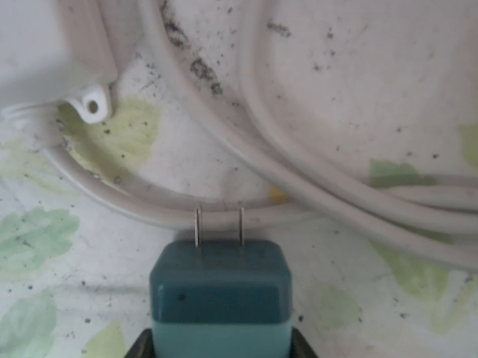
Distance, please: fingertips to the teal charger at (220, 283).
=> 1.2 inches
